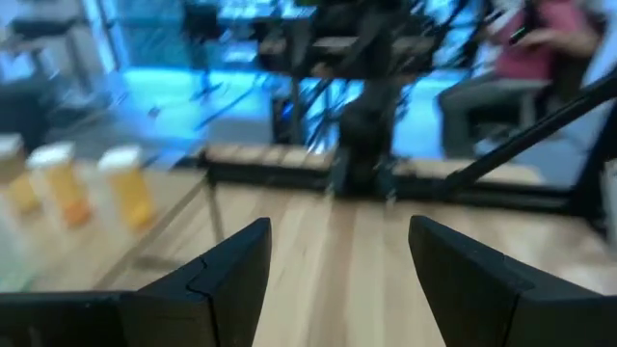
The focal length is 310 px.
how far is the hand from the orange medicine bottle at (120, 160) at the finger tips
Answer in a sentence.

The fingertips are 20 centimetres from the orange medicine bottle at (120, 160).

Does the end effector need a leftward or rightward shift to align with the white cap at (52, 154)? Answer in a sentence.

Pretty sure it's left.

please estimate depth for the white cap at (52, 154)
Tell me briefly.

Approximately 24 centimetres.

